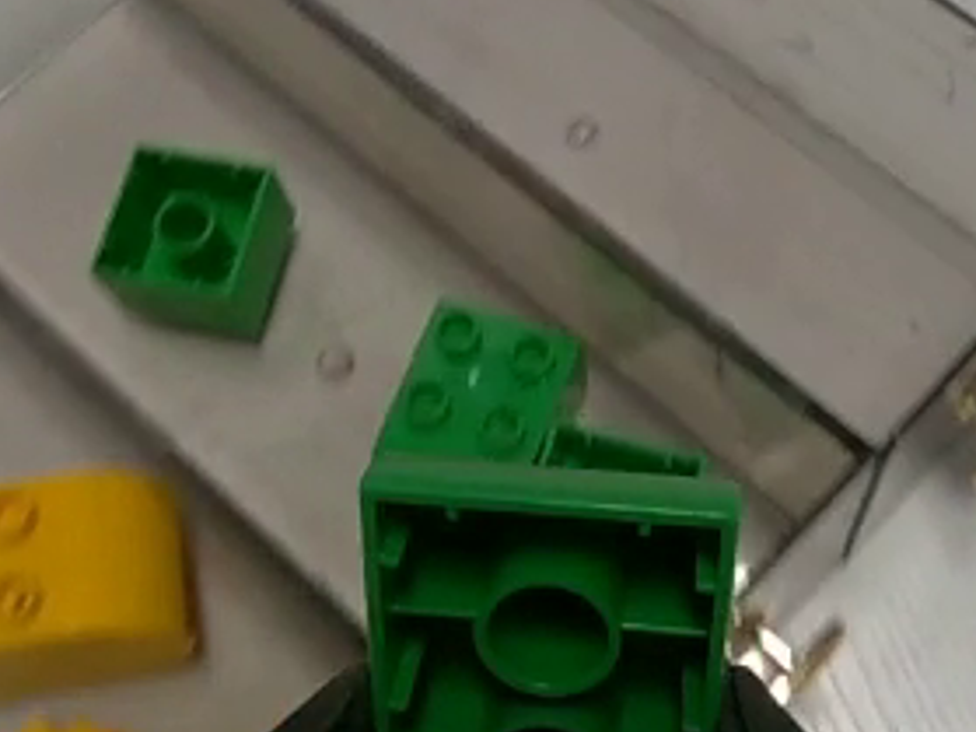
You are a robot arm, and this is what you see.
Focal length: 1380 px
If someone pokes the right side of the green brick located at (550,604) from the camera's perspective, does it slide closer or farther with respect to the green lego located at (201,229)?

closer

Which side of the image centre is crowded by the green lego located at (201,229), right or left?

left

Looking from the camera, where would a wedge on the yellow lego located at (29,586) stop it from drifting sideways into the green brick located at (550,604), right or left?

right

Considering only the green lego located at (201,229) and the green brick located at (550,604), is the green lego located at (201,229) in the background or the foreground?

the background

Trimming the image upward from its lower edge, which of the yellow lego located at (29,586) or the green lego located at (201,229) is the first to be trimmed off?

the yellow lego

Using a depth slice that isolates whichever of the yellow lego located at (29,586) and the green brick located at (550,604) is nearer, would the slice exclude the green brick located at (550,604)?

no

